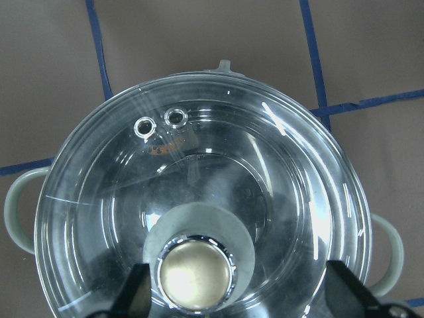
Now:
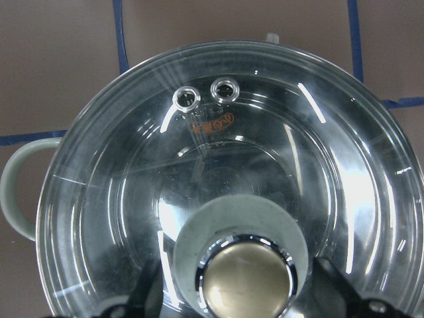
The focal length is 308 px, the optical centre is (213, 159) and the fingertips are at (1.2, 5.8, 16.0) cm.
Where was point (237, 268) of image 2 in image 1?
[186, 262]
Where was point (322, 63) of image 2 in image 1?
[260, 86]
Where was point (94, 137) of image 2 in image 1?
[76, 164]
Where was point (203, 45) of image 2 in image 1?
[156, 81]
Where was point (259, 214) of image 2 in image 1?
[209, 217]
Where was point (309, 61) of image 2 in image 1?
[249, 85]
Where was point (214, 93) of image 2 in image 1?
[167, 121]
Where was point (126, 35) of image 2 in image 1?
[108, 67]
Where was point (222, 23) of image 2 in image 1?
[190, 49]
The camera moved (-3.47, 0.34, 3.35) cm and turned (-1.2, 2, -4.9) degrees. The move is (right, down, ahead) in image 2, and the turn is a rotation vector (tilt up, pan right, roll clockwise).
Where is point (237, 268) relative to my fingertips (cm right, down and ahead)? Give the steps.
Same point in image 1: (186, 262)
Lens distortion: small
Without the rotation = (186, 262) rotated by (1.2, -2, 4.9) degrees = (167, 252)
Disparity in x = 167 − 237 = -70 px
Pixels from centre = 167 − 213 = -46 px
Depth = (focal length × move right − pixels from centre × move ahead) ÷ disparity = (308 × (-3.47) − (-46) × 3.35) ÷ (-70) = (-1068.76 − (-154.1)) ÷ (-70) = -914.66 ÷ (-70) = 13.1 cm
Right of the camera = (x − centre x) × depth ÷ focal length = (237 − 213) × 13.1 ÷ 308 = 1.0 cm
Down from the camera = (y − centre y) × depth ÷ focal length = (268 − 159) × 13.1 ÷ 308 = 4.6 cm
From the fingertips = (right, down, depth) − fingertips = (1.0, 4.6, 13.1) − (1.2, 5.8, 16.0) = (-0.2, -1.2, -2.9) cm
Is that point where the fingertips would close? maybe
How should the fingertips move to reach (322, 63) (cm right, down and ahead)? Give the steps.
Same point in image 1: (260, 86)
Lens distortion: small
Without the rotation = (260, 86) rotated by (1.2, -2, 4.9) degrees = (256, 83)
Disparity in x = 256 − 322 = -66 px
Pixels from centre = 256 − 213 = 43 px
Depth = (focal length × move right − pixels from centre × move ahead) ÷ disparity = (308 × (-3.47) − 43 × 3.35) ÷ (-66) = (-1068.76 − 144.05) ÷ (-66) = -1212.81 ÷ (-66) = 18.4 cm
Right of the camera = (x − centre x) × depth ÷ focal length = (322 − 213) × 18.4 ÷ 308 = 6.5 cm
Down from the camera = (y − centre y) × depth ÷ focal length = (63 − 159) × 18.4 ÷ 308 = -5.7 cm
From the fingertips = (right, down, depth) − fingertips = (6.5, -5.7, 18.4) − (1.2, 5.8, 16.0) = (5.3, -11.5, 2.4) cm
Is that point where the fingertips would close? no
